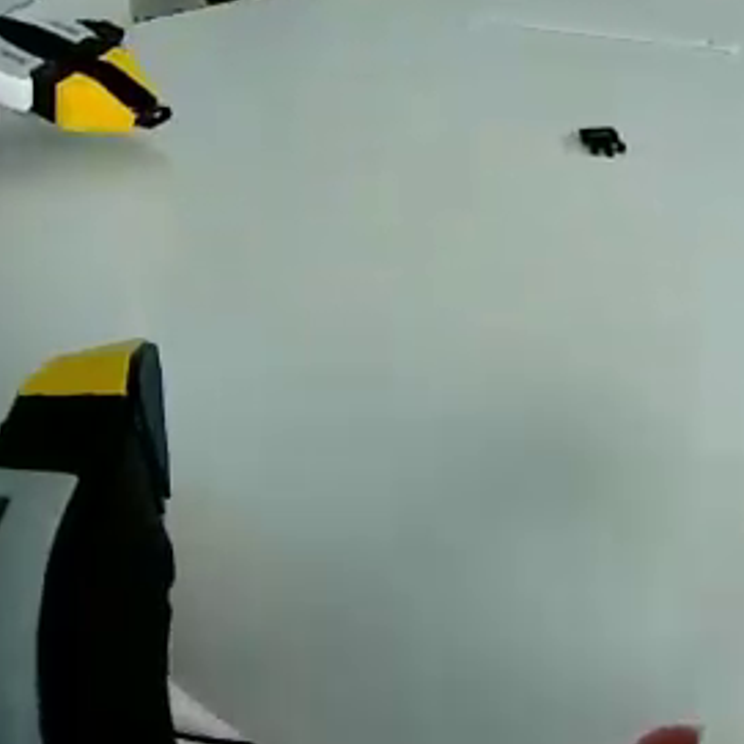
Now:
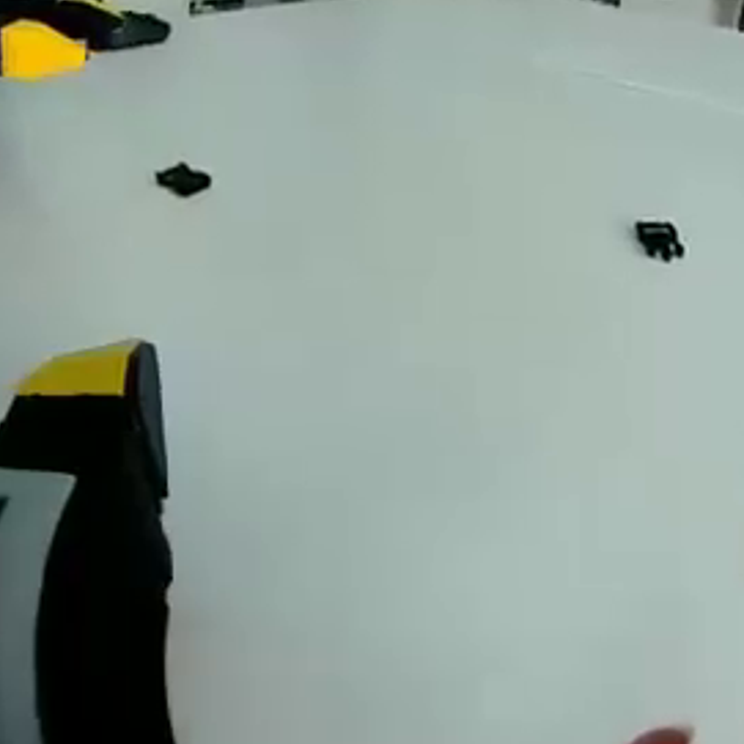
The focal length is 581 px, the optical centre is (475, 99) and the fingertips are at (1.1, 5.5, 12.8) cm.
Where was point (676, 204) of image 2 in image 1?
[619, 118]
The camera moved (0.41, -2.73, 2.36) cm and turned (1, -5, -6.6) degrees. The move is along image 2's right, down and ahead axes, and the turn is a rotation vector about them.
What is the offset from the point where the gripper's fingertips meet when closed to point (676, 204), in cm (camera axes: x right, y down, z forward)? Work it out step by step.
Match in image 1: (619, 118)
Lens distortion: too large to triangulate
Estimated depth ≈ 33.1 cm
Right of the camera ≈ 12.1 cm
Down from the camera ≈ 6.3 cm
Offset = (right, down, depth) - fingertips = (12.1, 6.3, 33.1) - (1.1, 5.5, 12.8) = (11.0, 0.8, 20.3) cm
Between the fingers? no
